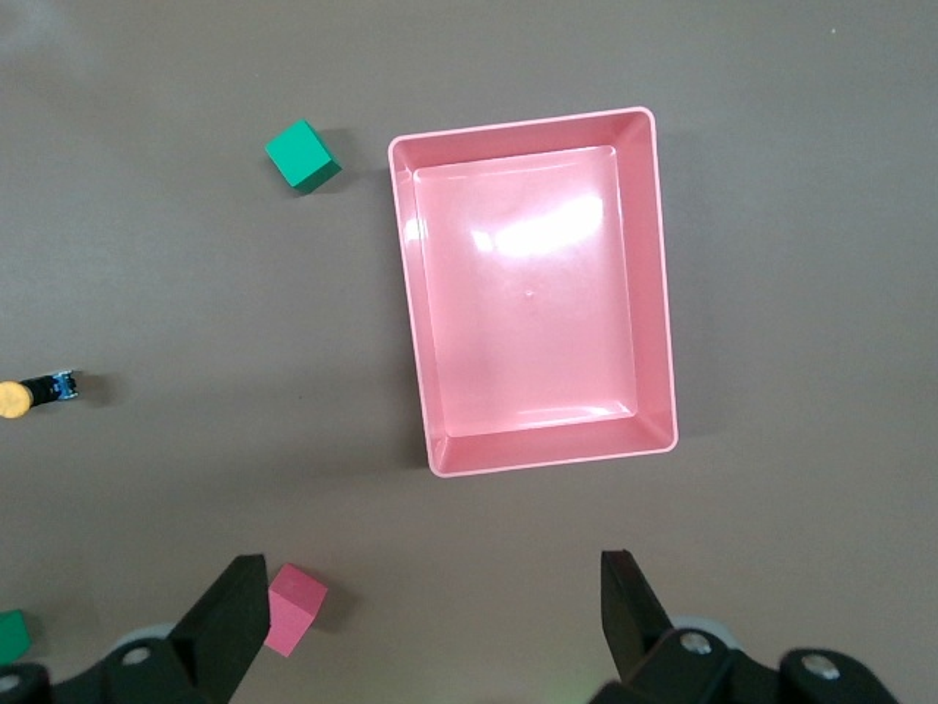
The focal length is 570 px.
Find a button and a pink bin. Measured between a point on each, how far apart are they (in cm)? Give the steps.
Button: pixel (35, 392), depth ≈ 57.2 cm
Pink bin: pixel (660, 280), depth ≈ 53.3 cm
Gap across the image ≈ 63.1 cm
Depth gap = 57.2 − 53.3 = 3.9 cm
Distance = √(gap across the image² + depth gap²) = √(63.1² + 3.9²) = 63.2 cm
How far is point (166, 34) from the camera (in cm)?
58.6
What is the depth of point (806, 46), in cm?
58.0
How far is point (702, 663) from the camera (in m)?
0.098
